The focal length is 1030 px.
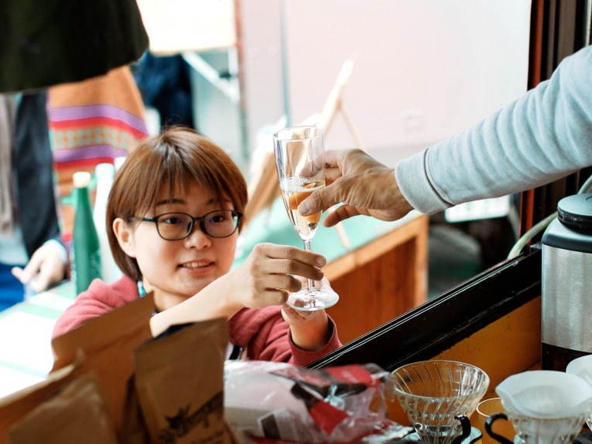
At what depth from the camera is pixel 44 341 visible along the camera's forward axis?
2362 mm

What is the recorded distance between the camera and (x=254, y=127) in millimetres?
4514

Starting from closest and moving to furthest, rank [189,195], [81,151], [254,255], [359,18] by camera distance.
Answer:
[254,255] → [189,195] → [81,151] → [359,18]

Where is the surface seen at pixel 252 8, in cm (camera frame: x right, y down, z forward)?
(-18, -91, 435)

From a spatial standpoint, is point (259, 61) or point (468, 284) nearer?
point (468, 284)

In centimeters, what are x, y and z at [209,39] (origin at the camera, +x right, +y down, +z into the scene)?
(-40, -84, 474)

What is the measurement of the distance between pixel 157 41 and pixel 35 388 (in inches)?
163

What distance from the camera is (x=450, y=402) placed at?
4.50 feet

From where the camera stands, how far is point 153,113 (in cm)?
600

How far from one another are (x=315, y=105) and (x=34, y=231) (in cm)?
135

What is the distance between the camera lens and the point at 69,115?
114 inches

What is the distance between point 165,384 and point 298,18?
10.1 ft

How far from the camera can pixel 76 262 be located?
2.51m

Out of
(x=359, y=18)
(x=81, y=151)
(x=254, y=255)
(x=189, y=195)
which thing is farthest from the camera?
(x=359, y=18)

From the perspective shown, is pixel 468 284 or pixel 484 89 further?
pixel 484 89

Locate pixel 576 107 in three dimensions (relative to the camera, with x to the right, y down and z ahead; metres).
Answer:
(0.38, -0.16, 1.39)

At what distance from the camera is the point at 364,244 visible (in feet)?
10.3

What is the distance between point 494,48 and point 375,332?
2.74 meters

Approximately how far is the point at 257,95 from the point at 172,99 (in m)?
1.05

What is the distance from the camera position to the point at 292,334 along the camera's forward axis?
64.8 inches

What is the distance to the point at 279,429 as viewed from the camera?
1.08m

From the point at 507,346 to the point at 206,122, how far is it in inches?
165

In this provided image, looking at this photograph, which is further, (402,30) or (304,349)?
(402,30)
